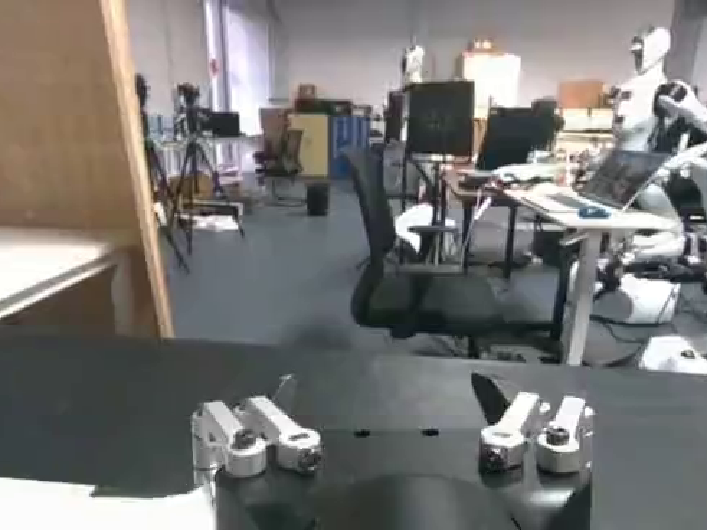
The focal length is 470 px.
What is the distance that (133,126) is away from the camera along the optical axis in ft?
3.44

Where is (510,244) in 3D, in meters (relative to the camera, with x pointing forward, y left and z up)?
(3.488, -1.175, 0.155)

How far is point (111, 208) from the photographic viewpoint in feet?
4.93

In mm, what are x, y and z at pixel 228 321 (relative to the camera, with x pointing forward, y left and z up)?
(2743, 727, -331)

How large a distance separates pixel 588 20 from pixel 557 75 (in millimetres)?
788

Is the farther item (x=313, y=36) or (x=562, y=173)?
(x=313, y=36)

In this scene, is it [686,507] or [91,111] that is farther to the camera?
[91,111]

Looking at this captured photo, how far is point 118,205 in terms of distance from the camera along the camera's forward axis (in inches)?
59.04

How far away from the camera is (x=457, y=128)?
7.351 feet

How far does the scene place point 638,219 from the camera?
148.5cm

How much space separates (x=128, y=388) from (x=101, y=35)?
120.6cm

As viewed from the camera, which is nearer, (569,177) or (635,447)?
(635,447)

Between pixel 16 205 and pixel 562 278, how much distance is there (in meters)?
2.42

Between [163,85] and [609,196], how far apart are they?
218.29 inches

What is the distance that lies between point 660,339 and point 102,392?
211.3 centimetres

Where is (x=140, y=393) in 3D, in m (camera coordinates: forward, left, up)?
(0.548, 0.249, -0.150)

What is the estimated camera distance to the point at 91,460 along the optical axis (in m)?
0.44

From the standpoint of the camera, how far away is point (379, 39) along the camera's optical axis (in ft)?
23.01

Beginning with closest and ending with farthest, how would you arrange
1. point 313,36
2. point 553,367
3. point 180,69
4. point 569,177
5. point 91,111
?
point 553,367, point 91,111, point 569,177, point 180,69, point 313,36

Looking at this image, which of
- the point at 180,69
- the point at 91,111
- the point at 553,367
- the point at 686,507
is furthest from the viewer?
the point at 180,69

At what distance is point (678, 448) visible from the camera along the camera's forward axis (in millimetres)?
452

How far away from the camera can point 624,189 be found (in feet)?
5.40

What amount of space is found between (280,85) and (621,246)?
6.68m
